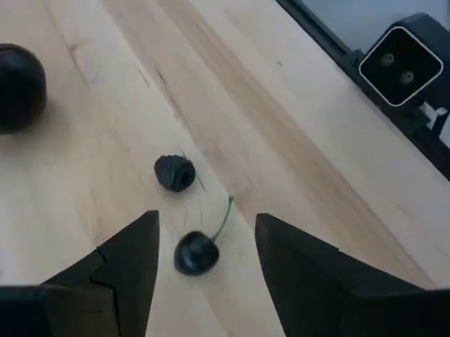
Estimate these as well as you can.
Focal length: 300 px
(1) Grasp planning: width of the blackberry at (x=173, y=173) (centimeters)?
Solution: about 2.5 cm
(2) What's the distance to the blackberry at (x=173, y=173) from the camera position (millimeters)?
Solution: about 182 mm
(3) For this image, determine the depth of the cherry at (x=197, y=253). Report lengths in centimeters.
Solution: about 16.3 cm
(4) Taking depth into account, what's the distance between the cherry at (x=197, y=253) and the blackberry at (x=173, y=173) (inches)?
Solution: about 1.9 in
